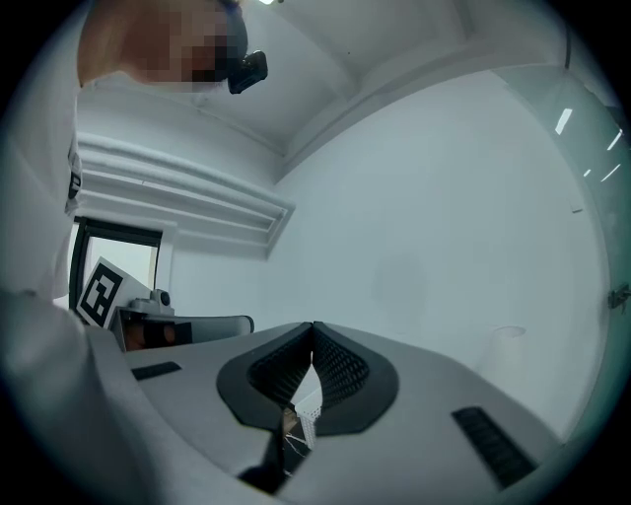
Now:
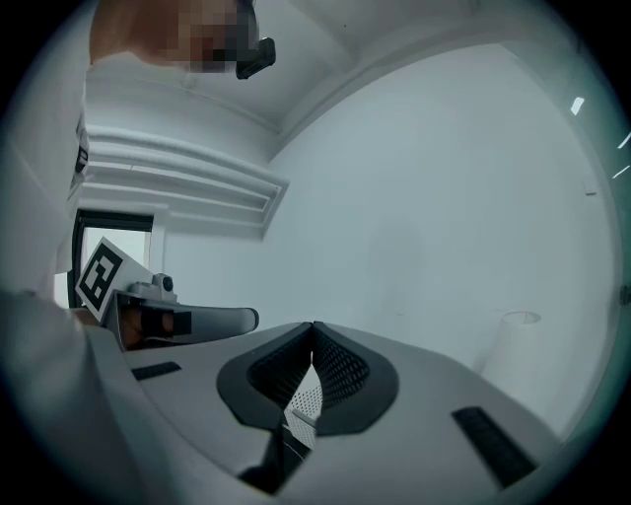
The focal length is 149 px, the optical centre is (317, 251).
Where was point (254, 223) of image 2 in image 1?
[260, 243]
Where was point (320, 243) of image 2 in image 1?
[326, 265]
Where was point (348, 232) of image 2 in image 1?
[353, 256]
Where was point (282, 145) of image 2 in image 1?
[287, 167]
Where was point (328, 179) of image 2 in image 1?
[334, 205]
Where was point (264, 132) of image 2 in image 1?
[270, 154]
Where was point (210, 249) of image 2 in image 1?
[217, 267]
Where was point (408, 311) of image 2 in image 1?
[410, 328]
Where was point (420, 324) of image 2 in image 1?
[421, 340]
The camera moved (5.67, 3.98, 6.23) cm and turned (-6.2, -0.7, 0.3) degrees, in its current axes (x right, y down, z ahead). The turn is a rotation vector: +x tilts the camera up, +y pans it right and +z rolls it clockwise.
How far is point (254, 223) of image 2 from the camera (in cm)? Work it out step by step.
In image 1: (260, 243)
Lens distortion: small
With the camera's turn undone = (260, 243) rotated by (6.2, 0.7, -0.3) degrees = (261, 227)
Shift in x = 261 - 254 = 7 px, too small to triangulate
Depth ≈ 151.9 cm
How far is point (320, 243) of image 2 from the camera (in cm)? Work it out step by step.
In image 1: (326, 265)
Lens distortion: small
With the camera's turn undone = (326, 265) rotated by (6.2, 0.7, -0.3) degrees = (328, 249)
Shift in x = 328 - 320 = 8 px, too small to triangulate
Depth ≈ 97.3 cm
